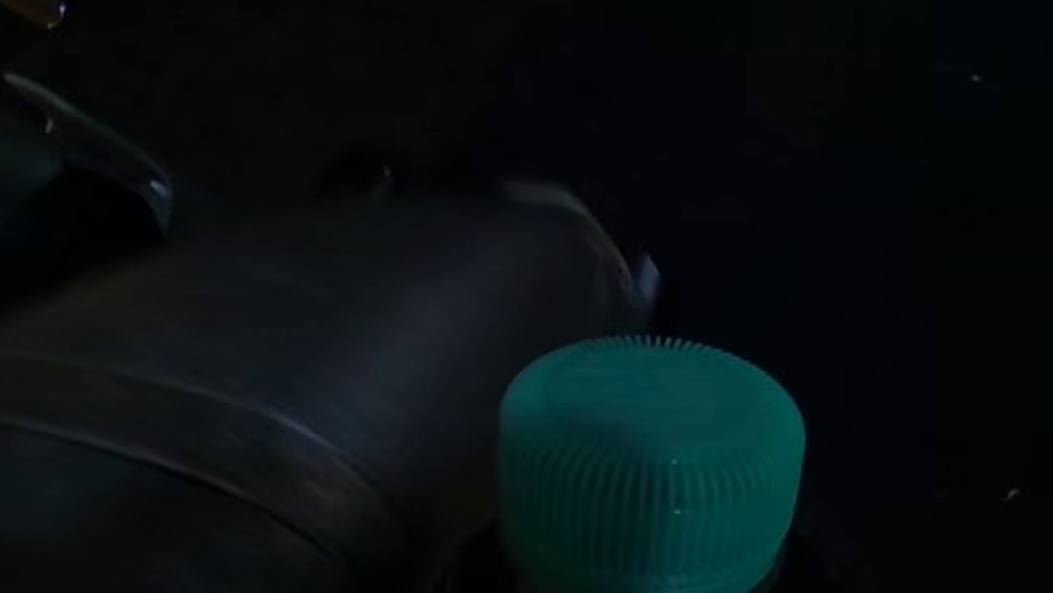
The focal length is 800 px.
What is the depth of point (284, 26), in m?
0.608
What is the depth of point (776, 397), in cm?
8.1
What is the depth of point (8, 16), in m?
0.612
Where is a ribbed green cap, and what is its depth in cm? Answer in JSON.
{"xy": [651, 473], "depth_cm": 7.1}
